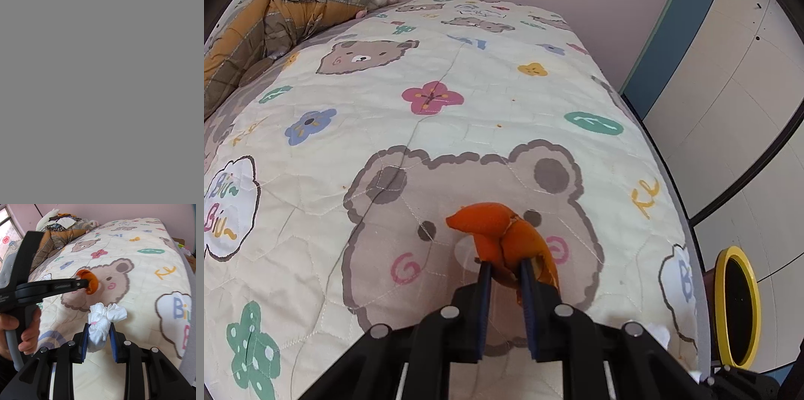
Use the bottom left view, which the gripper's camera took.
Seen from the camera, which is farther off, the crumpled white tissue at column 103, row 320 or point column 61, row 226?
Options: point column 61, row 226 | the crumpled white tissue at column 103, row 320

point column 61, row 226

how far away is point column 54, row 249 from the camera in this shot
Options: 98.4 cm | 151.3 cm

98.4 cm

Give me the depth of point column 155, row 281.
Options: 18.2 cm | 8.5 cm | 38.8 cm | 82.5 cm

18.2 cm

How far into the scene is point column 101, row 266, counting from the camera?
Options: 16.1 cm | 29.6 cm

29.6 cm

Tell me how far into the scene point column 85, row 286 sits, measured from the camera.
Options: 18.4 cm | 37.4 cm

18.4 cm

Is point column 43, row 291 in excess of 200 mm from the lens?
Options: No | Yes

No

